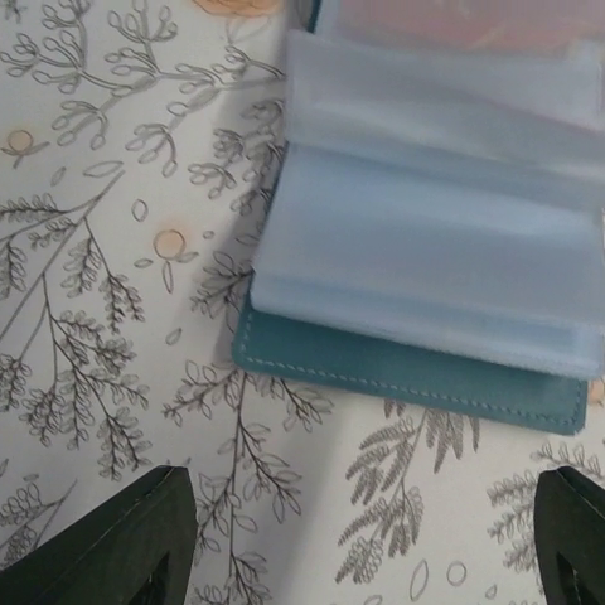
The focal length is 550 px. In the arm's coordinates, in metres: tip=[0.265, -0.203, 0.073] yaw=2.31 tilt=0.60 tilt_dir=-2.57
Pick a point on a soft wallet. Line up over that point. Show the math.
Soft wallet: at (294, 349)
Spot straight below the gripper: (344, 453)
Gap right in the picture ≈ -0.014 m
Gap up in the picture ≈ 0.029 m
Picture right, in the arm's axes = (cos(yaw), sin(yaw)) = (cos(2.31), sin(2.31)) = (-0.674, 0.739)
Picture up, in the arm's axes = (-sin(yaw), cos(yaw)) = (-0.739, -0.674)
Move = gap right × picture right + gap up × picture up = -0.014 × (-0.674, 0.739) + 0.029 × (-0.739, -0.674) = (-0.012, -0.030) m
Goal = tip + move = (0.265, -0.203) + (-0.012, -0.030) = (0.253, -0.233) m
Length of the move = √((-0.012)² + (-0.030)²) = 0.032 m
Lined up to begin with (within 0.02 m)? 0.032 ≥ 0.02, so no
